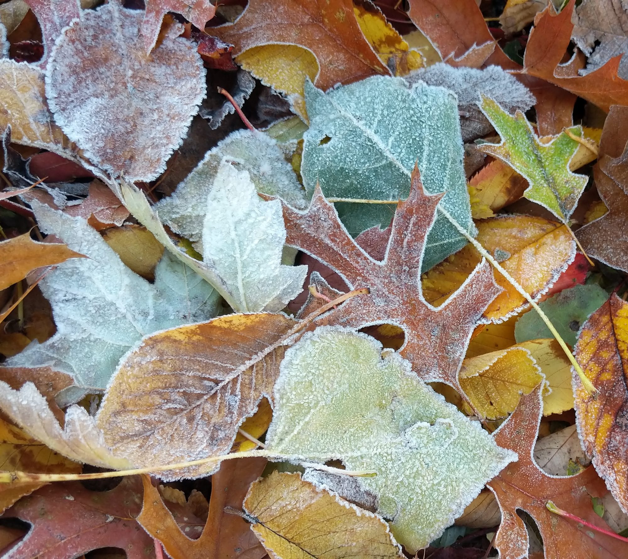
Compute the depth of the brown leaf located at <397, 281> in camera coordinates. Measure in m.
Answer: The camera is 0.212 m from the brown leaf located at <397, 281>.
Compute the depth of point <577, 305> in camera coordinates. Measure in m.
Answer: The camera is 0.235 m from point <577, 305>.
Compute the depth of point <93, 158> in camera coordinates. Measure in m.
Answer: The camera is 0.216 m from point <93, 158>.
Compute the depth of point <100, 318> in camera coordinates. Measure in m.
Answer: The camera is 0.210 m from point <100, 318>.
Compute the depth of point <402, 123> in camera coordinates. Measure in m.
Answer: The camera is 0.223 m from point <402, 123>.
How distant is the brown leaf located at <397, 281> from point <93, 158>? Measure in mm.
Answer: I get 106 mm.
